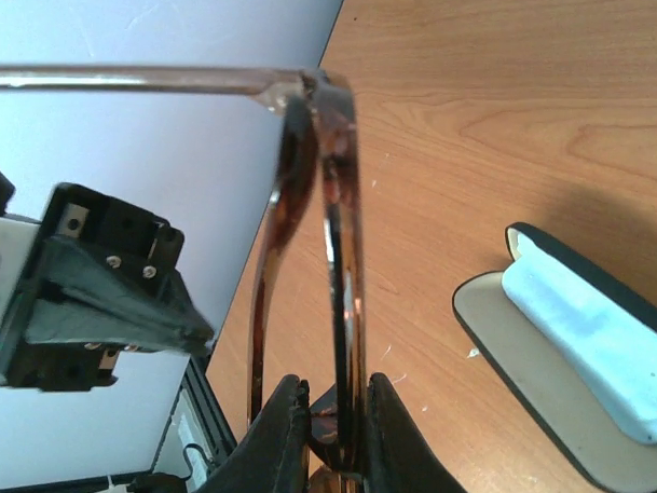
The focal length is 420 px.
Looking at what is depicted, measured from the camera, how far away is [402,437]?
65 millimetres

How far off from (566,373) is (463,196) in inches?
6.68

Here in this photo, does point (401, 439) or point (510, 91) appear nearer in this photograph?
point (401, 439)

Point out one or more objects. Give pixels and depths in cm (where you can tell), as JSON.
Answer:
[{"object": "open case", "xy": [521, 387], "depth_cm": 26.0}, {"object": "sunglasses", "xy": [341, 236]}]

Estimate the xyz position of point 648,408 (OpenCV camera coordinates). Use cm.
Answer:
(17.9, 9.0, 23.5)

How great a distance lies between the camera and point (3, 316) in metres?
0.189

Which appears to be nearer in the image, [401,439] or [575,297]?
[401,439]

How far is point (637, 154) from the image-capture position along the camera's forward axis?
0.277 metres

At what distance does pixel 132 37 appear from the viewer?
562 millimetres

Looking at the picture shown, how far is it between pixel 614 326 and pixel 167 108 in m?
0.602

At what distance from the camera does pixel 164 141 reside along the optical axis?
0.632 meters

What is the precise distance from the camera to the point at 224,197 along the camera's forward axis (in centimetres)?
71.2

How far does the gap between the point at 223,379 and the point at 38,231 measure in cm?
52.5

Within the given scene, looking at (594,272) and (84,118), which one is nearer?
(594,272)

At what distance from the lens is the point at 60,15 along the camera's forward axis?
20.38 inches

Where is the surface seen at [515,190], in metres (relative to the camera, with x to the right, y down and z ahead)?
(0.151, -0.046, 0.342)

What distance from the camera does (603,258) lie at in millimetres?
281

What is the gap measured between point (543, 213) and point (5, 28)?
62.4cm
